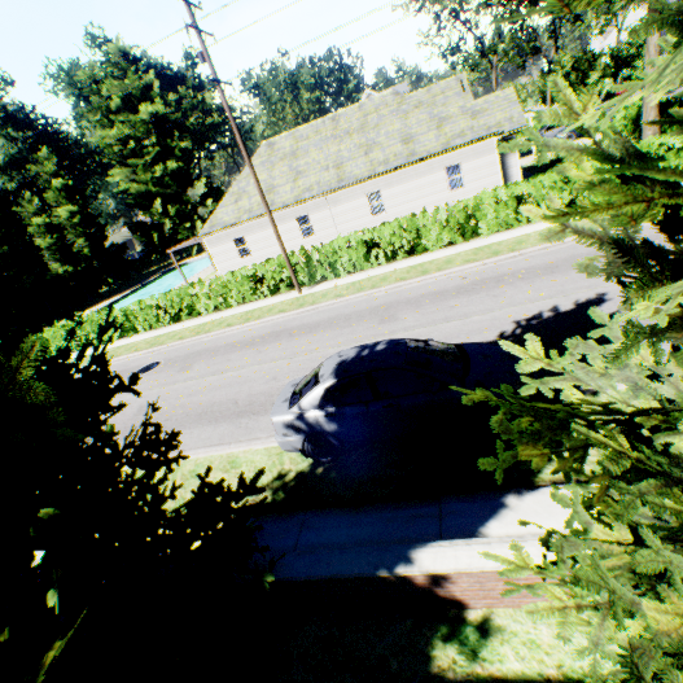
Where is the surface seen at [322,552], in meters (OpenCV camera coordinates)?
(-0.25, 2.67, 5.16)

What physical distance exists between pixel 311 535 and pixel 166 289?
48303 millimetres

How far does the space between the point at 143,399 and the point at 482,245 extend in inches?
560

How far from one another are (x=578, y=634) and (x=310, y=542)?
3592 mm

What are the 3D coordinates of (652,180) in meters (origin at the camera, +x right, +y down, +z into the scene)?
(1.59, -0.82, 2.14)

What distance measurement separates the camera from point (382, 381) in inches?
284

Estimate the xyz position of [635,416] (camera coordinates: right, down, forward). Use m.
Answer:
(1.74, 0.45, 2.45)

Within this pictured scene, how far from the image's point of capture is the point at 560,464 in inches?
103

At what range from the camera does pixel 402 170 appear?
2592cm

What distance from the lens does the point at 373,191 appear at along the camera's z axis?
26721 mm

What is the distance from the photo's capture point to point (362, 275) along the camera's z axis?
1905 cm

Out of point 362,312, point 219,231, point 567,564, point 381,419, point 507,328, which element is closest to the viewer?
point 567,564

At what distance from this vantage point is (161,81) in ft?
241

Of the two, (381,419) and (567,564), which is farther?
(381,419)

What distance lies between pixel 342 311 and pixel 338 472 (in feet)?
29.4

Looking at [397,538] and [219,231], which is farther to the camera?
[219,231]

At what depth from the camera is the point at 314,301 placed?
17.8 m

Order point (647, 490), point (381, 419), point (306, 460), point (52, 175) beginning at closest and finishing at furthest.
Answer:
point (647, 490) < point (381, 419) < point (306, 460) < point (52, 175)

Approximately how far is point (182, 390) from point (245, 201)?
19.4 meters

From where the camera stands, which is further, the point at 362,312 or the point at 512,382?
the point at 362,312

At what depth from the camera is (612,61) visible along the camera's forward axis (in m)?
59.1

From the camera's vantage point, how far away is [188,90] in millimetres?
73445

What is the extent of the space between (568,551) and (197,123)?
62.5 m
